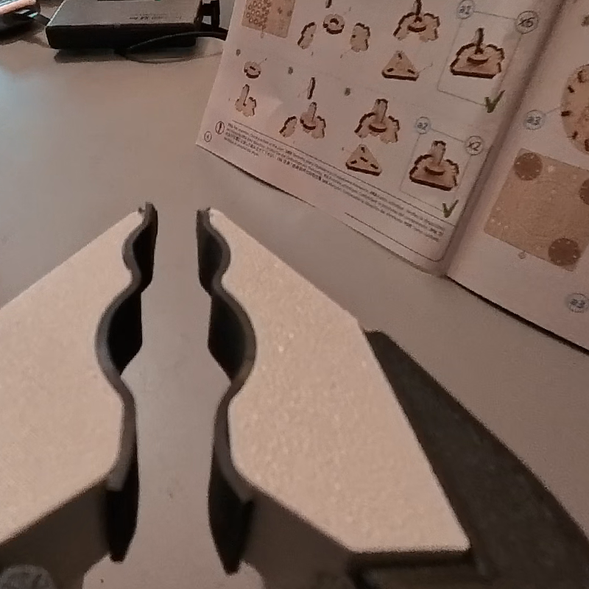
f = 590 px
Operator: does the camera sit more than 20 cm from the spot at pixel (586, 243)
(a) Yes
(b) No
Robot: a
Operator: How far is the spot at pixel (120, 351) from me, looking through this camera?
(a) 15.8 cm
(b) 10.1 cm
Robot: b
Operator: Which is nearer to us in this shot, the spot at pixel (237, 345) or the spot at pixel (321, 253)?
(a) the spot at pixel (237, 345)
(b) the spot at pixel (321, 253)
Robot: a
Operator: How far away does the spot at pixel (569, 252) sit from the point where this was shot?
(a) 46.9 cm
(b) 25.4 cm
Robot: b
Operator: How far is the spot at pixel (8, 19) from where the picture was taken?
(a) 50.3 cm
(b) 85.5 cm
(c) 145.1 cm
Robot: a
Operator: Distance from camera to the spot at pixel (325, 300): does it exceed 22 cm?
(a) No
(b) Yes
Robot: a
